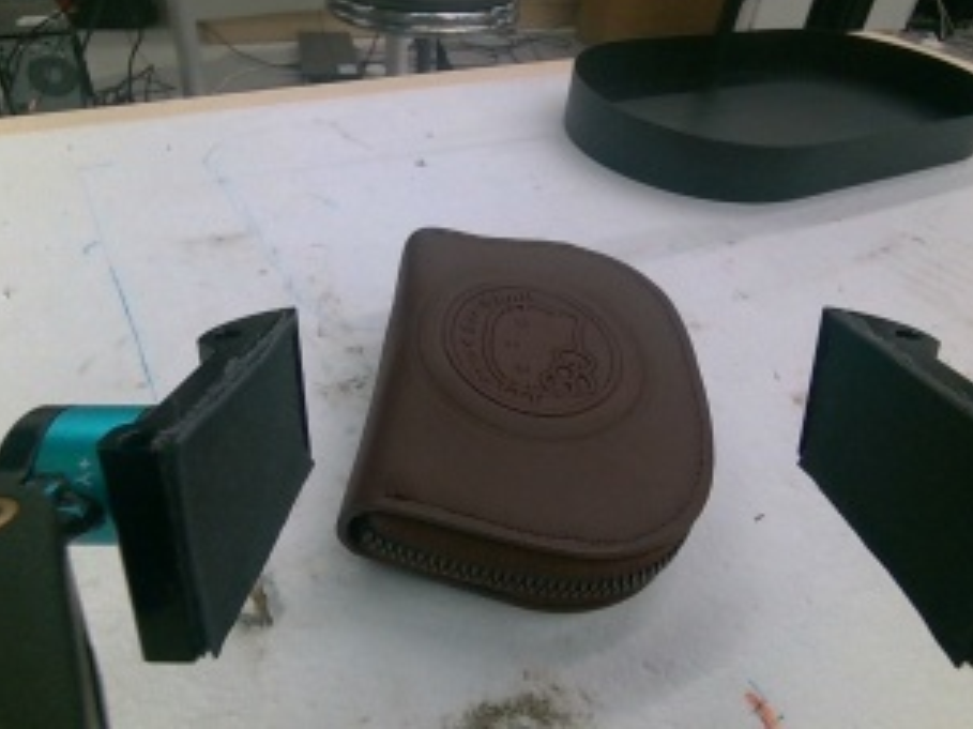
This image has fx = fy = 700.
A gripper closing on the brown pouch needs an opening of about 3.3 inches.
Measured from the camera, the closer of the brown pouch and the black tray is the brown pouch.
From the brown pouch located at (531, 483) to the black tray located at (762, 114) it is 14.8 inches.
